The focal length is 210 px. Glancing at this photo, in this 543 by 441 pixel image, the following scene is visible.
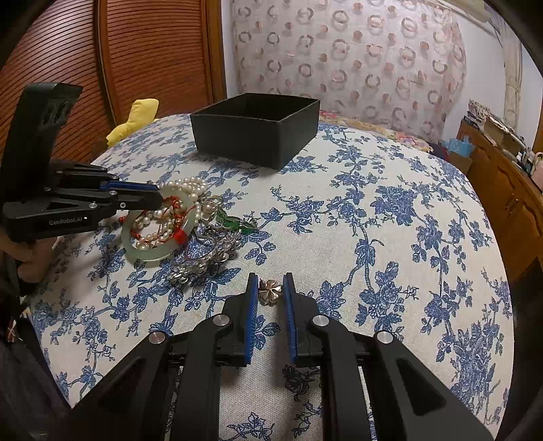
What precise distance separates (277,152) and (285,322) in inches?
6.30

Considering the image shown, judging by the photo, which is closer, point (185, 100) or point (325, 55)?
point (185, 100)

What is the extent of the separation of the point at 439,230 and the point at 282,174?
0.577ft

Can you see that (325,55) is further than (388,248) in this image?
Yes

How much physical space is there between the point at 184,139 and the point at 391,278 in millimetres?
344

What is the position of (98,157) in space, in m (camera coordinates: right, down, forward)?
(-0.368, -0.152, 0.316)

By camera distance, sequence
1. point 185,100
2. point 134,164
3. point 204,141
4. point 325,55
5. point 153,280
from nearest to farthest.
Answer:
point 153,280 → point 204,141 → point 134,164 → point 185,100 → point 325,55

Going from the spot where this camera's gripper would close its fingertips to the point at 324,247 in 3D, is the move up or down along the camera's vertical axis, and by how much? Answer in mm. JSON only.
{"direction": "up", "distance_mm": 23}

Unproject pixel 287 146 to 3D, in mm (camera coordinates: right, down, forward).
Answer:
(19, -89, 213)

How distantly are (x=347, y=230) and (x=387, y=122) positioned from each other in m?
2.069

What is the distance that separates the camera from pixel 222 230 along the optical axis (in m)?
0.158

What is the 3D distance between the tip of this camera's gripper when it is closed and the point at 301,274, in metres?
0.021

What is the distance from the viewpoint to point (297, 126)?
21.5 centimetres

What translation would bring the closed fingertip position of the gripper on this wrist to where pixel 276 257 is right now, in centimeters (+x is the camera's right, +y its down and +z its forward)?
(0.3, -1.6, 1.6)

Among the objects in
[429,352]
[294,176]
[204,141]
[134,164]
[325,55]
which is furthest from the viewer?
[325,55]

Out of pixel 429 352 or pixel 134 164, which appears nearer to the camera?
pixel 429 352

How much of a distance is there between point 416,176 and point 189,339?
291 millimetres

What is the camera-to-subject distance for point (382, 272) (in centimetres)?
13.2

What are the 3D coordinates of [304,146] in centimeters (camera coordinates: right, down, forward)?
(4.5, -10.9, 25.9)

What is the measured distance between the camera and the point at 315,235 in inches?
6.22

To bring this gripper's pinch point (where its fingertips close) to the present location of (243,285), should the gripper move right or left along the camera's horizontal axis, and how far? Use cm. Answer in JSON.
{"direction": "left", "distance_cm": 1.8}

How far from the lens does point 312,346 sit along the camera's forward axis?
0.068 metres

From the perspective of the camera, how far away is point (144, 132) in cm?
37.3

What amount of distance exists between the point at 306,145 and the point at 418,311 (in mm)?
236

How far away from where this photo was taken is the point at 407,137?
1025mm

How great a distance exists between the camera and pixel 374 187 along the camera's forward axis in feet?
0.656

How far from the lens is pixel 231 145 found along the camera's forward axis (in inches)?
8.95
